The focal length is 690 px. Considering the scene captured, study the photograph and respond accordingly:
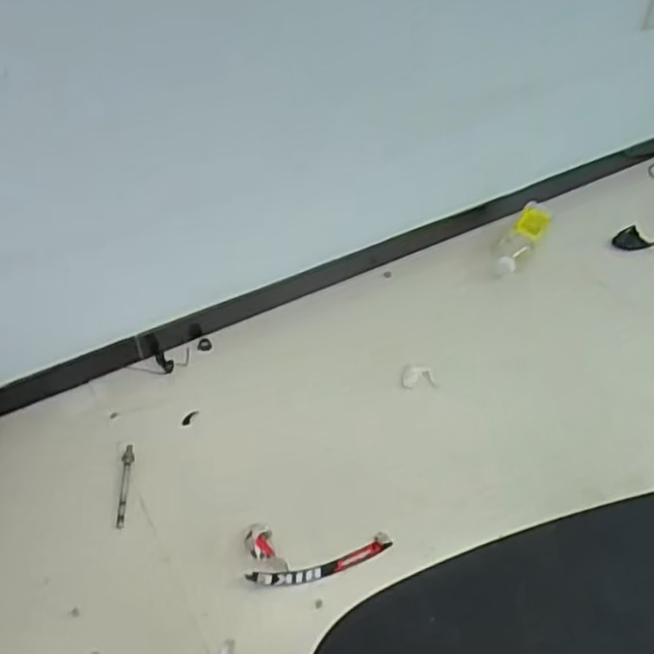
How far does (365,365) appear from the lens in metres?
1.000

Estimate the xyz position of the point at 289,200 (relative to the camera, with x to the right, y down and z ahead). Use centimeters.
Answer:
(-4.9, -16.5, 89.7)

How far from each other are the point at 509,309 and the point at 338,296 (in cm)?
26.8

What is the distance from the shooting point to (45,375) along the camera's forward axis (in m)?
0.925

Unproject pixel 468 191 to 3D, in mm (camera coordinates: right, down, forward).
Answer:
(237, -227, 1157)

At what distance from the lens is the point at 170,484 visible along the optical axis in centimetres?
86.7

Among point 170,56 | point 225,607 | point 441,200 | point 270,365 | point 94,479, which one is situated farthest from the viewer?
point 441,200

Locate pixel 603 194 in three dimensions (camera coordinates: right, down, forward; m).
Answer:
(0.500, -0.239, 1.250)

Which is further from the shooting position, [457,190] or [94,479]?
[457,190]

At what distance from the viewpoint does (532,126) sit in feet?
3.772

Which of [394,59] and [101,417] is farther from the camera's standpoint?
[101,417]

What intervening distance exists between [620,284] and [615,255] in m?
0.065

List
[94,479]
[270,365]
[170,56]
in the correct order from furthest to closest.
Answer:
1. [270,365]
2. [94,479]
3. [170,56]

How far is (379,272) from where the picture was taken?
114.8cm

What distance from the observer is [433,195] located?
44.03 inches

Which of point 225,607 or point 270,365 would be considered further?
point 270,365

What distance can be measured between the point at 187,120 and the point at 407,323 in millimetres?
525

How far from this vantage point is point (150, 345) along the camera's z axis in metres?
1.003

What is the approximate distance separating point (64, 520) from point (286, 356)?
0.369 meters

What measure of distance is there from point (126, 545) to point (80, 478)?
4.46 inches

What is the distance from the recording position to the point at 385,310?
106.7 centimetres

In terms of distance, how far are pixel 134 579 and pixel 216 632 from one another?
0.374ft

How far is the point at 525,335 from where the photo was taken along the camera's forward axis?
3.427 feet
